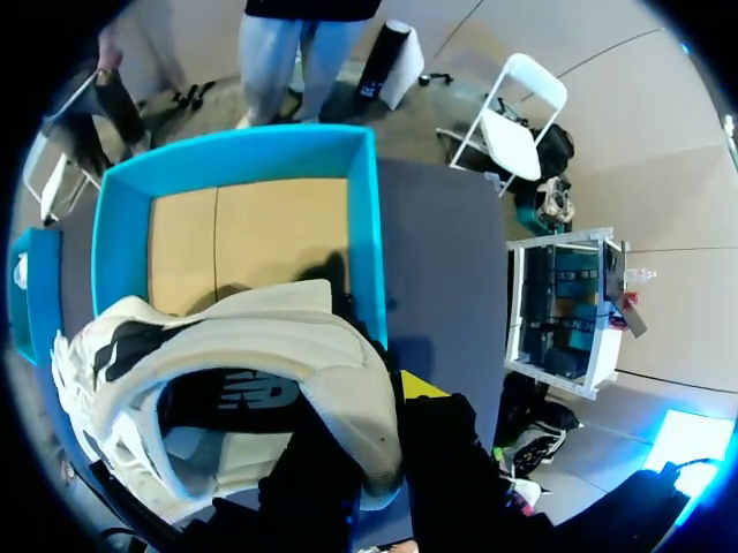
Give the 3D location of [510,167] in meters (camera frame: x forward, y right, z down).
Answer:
(0.904, 0.566, -0.524)

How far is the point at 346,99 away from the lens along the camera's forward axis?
1.128 m

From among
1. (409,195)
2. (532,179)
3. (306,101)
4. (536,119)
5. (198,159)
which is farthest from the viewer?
(536,119)

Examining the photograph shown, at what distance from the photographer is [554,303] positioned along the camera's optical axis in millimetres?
1083

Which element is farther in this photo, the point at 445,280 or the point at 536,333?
the point at 536,333

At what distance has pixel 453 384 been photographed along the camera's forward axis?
0.428 meters

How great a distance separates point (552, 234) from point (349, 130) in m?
1.690

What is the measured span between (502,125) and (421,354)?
1182 millimetres

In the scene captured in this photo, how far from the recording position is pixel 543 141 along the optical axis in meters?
1.043

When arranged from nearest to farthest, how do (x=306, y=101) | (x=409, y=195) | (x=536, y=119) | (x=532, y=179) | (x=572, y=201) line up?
(x=409, y=195)
(x=306, y=101)
(x=532, y=179)
(x=536, y=119)
(x=572, y=201)

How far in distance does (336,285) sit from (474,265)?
0.849 feet

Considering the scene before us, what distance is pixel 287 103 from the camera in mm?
1025

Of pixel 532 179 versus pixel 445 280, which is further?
pixel 532 179

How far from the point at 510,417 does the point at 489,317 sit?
1.261 metres

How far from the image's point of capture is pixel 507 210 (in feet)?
4.741

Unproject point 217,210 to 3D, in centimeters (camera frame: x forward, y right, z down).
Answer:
(29.4, -25.6, -11.1)

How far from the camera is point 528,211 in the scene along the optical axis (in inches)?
53.57

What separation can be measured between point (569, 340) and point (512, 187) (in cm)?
106.3

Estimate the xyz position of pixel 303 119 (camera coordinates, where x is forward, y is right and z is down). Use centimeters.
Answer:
(100.7, -42.5, -85.9)

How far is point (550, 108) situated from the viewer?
1.226 meters

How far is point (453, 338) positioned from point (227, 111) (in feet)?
5.198

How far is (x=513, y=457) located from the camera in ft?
2.955

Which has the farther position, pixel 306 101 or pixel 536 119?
pixel 536 119
